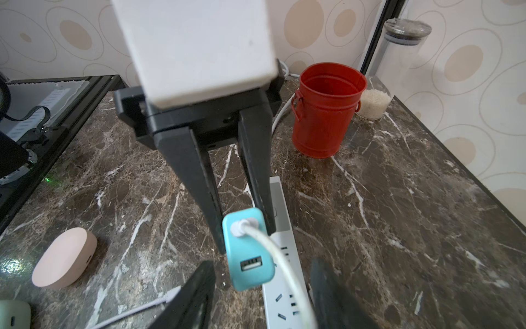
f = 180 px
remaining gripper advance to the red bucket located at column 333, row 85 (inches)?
Around 10.8 inches
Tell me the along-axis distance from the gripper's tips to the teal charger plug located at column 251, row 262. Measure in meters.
Around 0.008 meters
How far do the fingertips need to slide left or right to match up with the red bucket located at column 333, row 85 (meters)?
0.118 meters right
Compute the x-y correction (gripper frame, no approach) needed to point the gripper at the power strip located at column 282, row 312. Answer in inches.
0.7 inches right / 4.1 inches down
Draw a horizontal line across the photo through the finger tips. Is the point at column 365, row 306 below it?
Yes
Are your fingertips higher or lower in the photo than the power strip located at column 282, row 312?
Higher
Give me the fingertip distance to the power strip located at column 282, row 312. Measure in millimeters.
Around 111 millimeters
